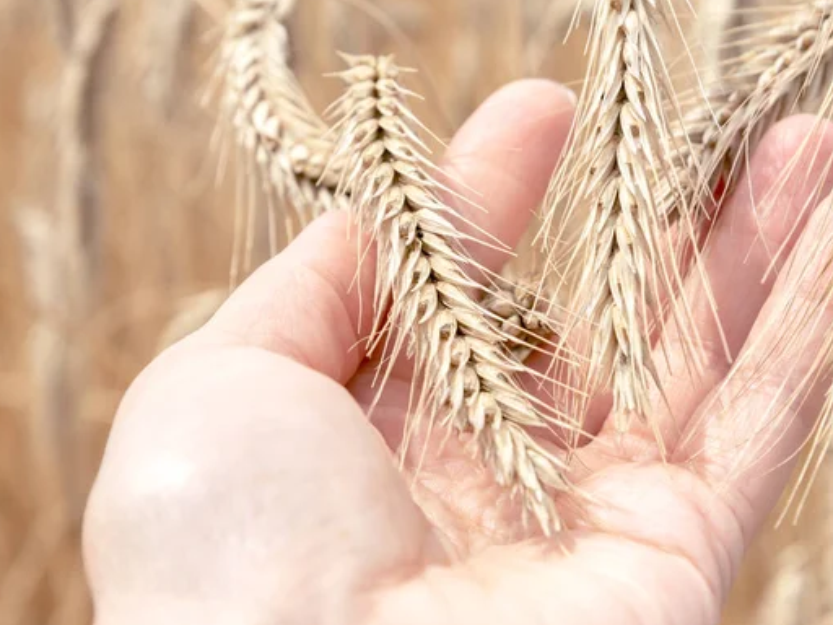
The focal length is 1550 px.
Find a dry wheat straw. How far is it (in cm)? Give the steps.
Position in the image: (436, 292)
Opposite edges: (348, 61), (547, 533)
Span in the image = √((547 - 348)² + (533 - 61)²) = 512 px
Physical span ≈ 8.5 cm
Distance = focal length · physical span / span in the image = 1550 · 8.5 / 512 = 25.7 cm
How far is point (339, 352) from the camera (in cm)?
28.8
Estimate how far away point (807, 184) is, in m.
0.290
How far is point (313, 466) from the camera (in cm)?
25.0
